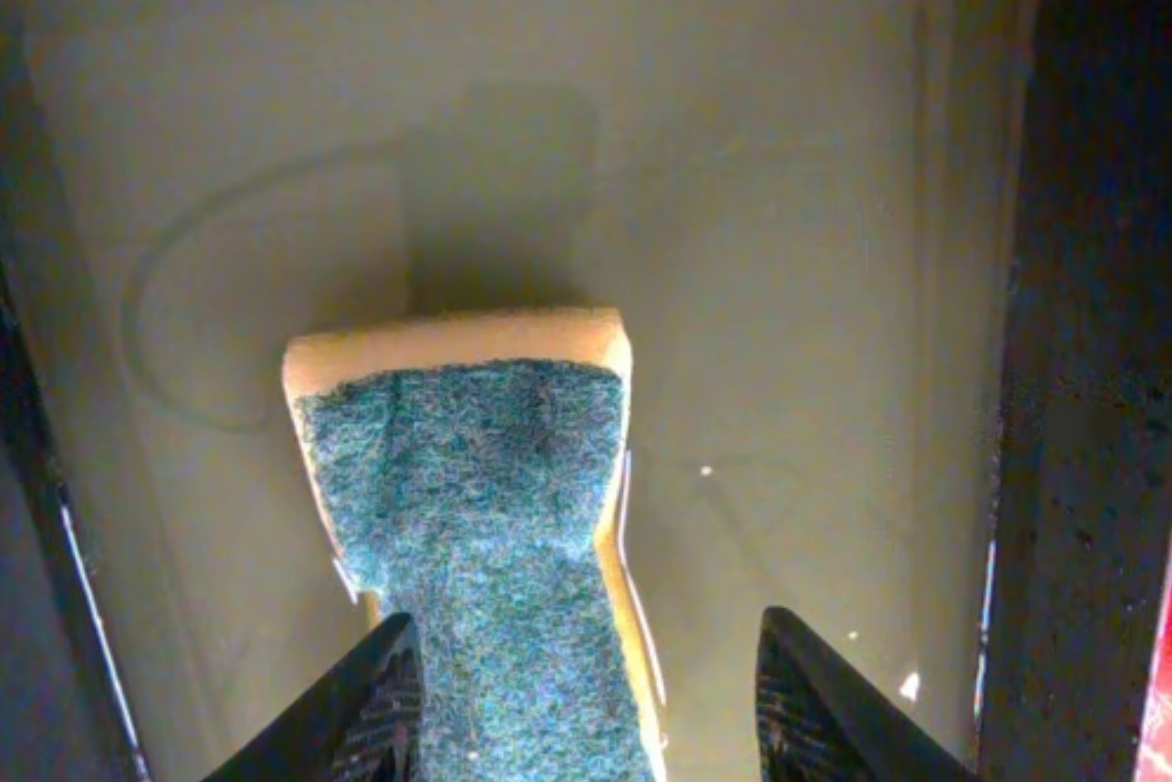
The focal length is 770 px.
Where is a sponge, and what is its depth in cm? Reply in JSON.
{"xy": [488, 521], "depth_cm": 11.7}
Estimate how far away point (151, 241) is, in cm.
12.4
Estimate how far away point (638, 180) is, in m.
0.130
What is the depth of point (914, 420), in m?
0.148
